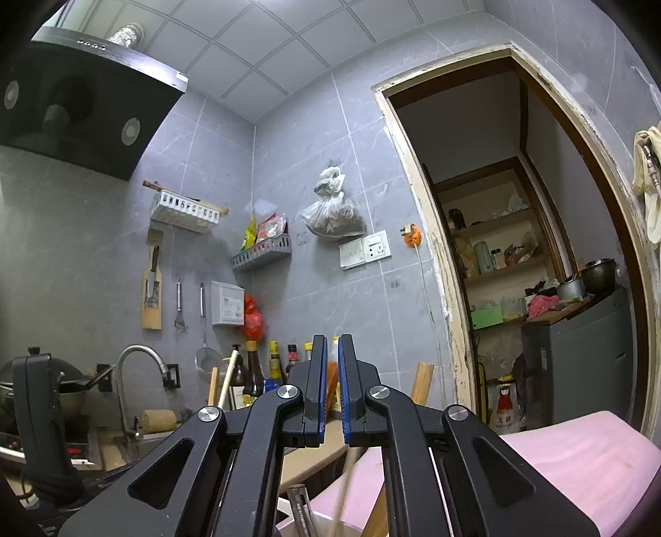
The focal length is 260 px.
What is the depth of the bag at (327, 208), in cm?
85.5
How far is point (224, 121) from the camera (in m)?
1.156
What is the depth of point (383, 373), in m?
0.699
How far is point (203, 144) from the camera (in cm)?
100.3
